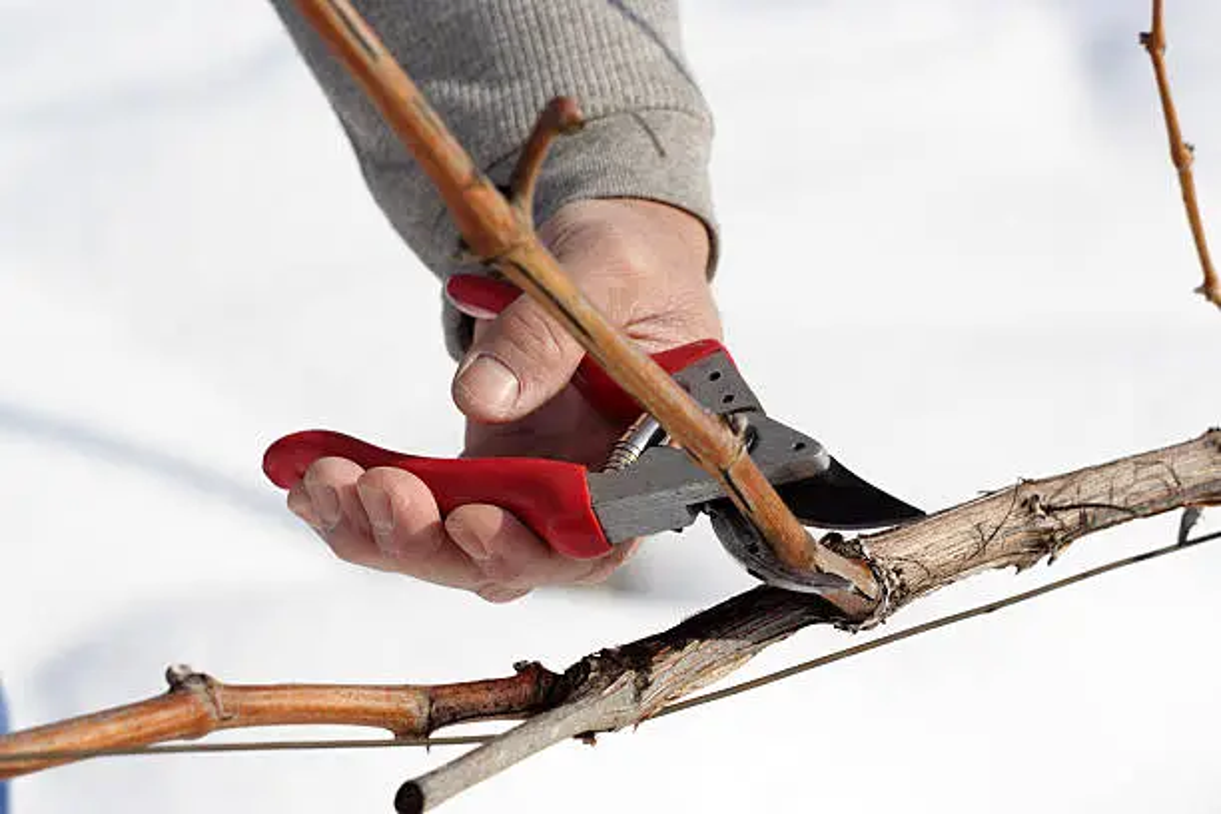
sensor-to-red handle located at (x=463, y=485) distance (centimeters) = 75.1
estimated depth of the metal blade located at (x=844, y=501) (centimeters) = 72.3
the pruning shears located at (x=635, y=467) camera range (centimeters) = 72.1
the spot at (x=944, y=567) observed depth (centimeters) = 70.2
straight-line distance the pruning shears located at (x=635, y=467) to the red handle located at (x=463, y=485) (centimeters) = 6.4
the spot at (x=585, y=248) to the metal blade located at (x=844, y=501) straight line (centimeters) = 19.5
